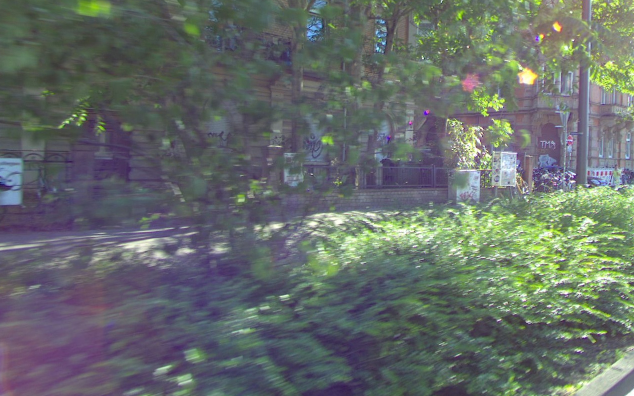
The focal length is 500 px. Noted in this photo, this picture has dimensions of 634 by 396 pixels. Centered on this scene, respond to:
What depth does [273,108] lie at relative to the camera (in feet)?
11.0

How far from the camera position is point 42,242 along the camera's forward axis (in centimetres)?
728

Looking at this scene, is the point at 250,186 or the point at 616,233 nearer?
the point at 250,186

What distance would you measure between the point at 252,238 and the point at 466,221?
4242 mm

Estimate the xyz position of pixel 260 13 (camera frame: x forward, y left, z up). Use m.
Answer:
(2.50, 0.29, 0.91)

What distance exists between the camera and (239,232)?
8.54 meters

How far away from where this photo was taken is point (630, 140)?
37.0m

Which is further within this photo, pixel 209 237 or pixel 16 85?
pixel 209 237

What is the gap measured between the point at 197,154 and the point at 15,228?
6318 millimetres

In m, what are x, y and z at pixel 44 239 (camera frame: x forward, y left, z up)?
(7.46, 3.93, -0.57)

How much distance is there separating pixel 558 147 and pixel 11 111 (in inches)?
1343

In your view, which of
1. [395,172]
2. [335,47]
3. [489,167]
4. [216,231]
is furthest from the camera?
[489,167]

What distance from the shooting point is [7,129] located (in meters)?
2.46

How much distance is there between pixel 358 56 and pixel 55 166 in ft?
35.2

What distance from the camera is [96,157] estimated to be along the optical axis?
234 cm

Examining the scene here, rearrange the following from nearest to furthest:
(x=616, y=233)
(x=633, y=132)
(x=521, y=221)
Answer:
(x=521, y=221) → (x=616, y=233) → (x=633, y=132)

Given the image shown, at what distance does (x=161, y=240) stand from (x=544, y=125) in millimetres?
30161

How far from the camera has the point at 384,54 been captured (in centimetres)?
355

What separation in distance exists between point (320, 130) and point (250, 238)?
199 inches

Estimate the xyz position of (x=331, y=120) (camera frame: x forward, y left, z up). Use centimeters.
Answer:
(303, -9, 46)

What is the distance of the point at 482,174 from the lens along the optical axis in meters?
16.0

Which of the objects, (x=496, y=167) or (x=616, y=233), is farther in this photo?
(x=496, y=167)

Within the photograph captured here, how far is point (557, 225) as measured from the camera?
4.83 metres
